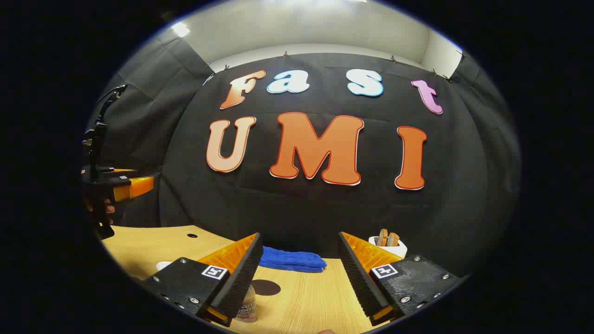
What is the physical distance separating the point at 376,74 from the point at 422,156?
505 millimetres

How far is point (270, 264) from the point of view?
1.170 feet

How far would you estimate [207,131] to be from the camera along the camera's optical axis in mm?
619

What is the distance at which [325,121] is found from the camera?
49.4 centimetres

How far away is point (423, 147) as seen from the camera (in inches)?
14.95

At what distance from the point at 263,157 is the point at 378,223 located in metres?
0.463

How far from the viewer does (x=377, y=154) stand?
42.7cm

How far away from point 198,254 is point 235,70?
1212mm

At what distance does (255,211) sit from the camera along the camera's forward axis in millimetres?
495

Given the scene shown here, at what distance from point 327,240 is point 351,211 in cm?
13.5

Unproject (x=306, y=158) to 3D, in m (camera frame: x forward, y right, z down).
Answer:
(0.472, 0.027, -0.046)

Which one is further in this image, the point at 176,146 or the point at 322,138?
the point at 176,146

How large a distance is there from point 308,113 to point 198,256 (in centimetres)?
68.2

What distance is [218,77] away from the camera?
2.556 ft

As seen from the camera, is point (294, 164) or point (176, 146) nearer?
point (294, 164)

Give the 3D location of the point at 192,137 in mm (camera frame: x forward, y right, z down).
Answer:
(626, -566, -206)

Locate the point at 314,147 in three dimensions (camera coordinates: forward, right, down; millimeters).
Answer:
(474, 53, -87)

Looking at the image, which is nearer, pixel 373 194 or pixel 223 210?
pixel 373 194

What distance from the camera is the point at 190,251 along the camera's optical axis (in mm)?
315

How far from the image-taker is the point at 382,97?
1.542ft

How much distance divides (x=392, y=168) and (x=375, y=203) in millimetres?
141
